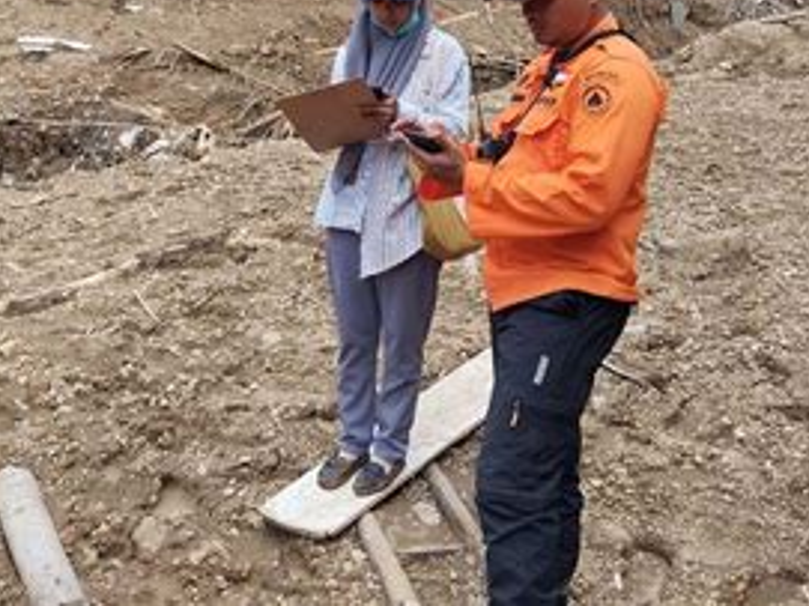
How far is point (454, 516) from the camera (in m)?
3.518
